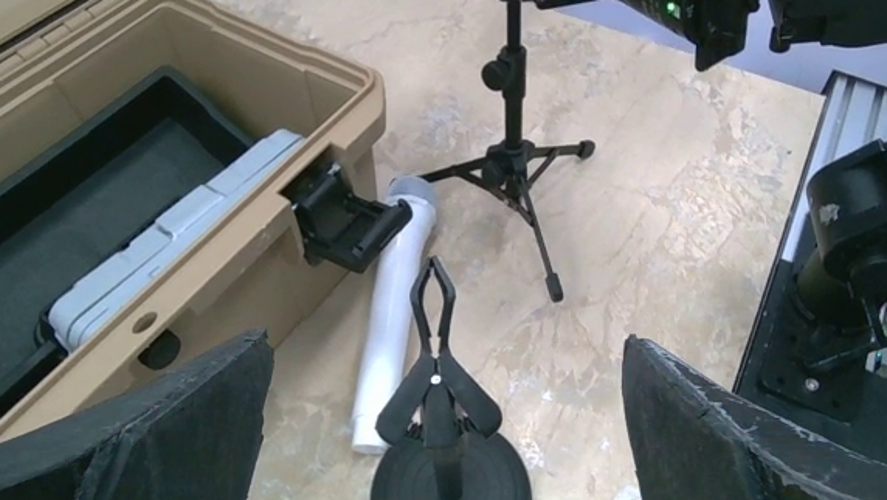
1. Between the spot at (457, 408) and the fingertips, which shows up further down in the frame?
In the frame, the spot at (457, 408) appears further down.
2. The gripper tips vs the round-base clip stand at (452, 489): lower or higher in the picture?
The gripper tips are higher in the picture.
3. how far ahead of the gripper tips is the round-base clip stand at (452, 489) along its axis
Around 3.3 in forward.
